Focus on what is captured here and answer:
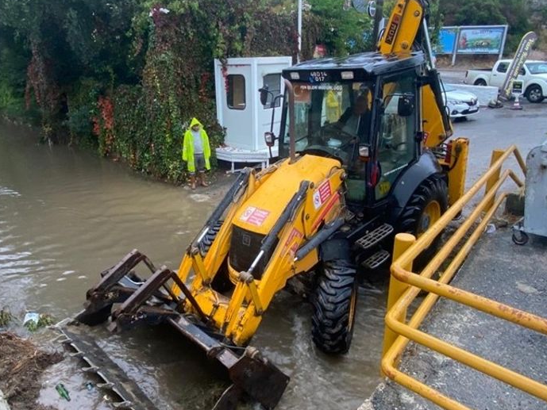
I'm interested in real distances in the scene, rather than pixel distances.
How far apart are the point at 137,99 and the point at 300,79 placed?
6.94m

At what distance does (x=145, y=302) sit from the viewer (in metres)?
3.71

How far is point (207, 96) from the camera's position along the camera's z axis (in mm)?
10669

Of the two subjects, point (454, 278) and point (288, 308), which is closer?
point (454, 278)

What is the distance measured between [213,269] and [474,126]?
41.1ft

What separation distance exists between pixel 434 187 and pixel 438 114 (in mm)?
1129

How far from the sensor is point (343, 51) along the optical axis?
1341cm

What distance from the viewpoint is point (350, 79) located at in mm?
4839

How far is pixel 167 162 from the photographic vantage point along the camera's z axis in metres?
9.86

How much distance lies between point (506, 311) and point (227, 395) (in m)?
2.00

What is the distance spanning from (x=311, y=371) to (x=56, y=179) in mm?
8544

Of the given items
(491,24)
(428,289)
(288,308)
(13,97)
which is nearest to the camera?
(428,289)

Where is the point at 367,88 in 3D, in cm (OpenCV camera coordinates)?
(94, -118, 487)

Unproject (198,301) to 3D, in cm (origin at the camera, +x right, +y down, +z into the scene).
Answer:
(-68, 87, 424)

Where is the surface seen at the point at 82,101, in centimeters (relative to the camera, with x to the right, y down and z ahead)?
(-540, -290, 1315)

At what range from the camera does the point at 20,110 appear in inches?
649

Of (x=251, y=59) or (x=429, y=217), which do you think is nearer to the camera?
(x=429, y=217)

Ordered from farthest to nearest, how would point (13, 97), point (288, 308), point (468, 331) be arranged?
point (13, 97) > point (288, 308) > point (468, 331)

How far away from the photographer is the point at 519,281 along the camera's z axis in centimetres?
442

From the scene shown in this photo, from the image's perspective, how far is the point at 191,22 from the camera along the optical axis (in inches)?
389

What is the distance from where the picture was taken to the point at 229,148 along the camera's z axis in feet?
34.4

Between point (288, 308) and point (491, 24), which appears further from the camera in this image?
point (491, 24)

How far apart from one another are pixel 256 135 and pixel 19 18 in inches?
261
